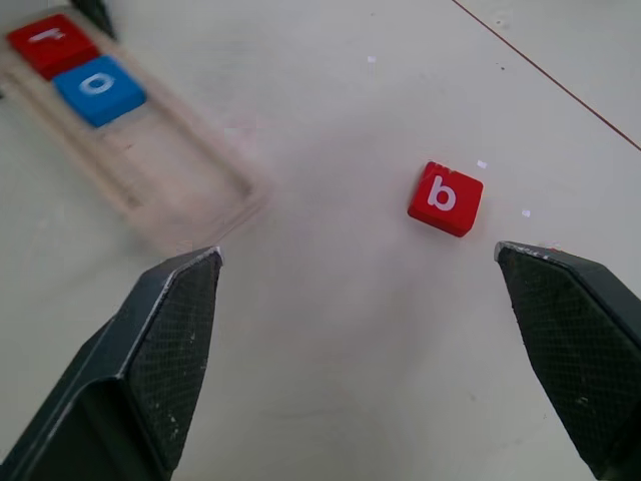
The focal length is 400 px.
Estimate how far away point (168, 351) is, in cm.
6.7
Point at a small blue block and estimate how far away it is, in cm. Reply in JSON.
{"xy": [98, 89], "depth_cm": 20.0}
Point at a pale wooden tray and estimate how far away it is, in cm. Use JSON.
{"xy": [165, 170], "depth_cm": 18.9}
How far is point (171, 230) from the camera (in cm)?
17.1
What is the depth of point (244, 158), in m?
0.199
